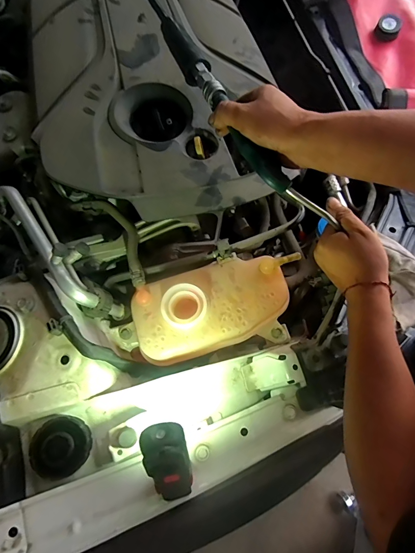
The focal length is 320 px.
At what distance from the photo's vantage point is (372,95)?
0.65 metres

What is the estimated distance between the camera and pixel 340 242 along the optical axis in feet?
1.23

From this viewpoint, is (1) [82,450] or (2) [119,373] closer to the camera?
(1) [82,450]

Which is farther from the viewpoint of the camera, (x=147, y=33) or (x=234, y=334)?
(x=147, y=33)

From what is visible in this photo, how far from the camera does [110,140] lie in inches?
19.50

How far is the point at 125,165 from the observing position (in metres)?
0.48

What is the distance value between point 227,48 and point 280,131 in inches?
13.70

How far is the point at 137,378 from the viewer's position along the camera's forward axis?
18.91 inches

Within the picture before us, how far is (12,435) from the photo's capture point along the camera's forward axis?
40.3cm

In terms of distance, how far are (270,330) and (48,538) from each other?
14.56 inches

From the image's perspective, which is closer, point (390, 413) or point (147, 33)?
point (390, 413)

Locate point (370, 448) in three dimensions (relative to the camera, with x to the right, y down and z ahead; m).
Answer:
(0.156, 0.165, 0.293)

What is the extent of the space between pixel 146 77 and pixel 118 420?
525 millimetres

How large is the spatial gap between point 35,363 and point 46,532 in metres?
0.19

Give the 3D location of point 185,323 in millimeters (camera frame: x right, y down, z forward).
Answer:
(-29, 66, 441)

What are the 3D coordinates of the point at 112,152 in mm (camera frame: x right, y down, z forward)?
(-140, -185, 488)

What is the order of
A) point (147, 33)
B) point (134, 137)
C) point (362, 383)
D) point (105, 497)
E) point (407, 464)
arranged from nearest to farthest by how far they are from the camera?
point (407, 464) → point (362, 383) → point (105, 497) → point (134, 137) → point (147, 33)

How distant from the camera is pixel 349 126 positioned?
1.000 feet

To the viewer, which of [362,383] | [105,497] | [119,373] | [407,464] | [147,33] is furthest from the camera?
[147,33]

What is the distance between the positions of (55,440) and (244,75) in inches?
24.35

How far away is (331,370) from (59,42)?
0.68 m

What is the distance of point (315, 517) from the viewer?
3.993 ft

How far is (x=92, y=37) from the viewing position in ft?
1.85
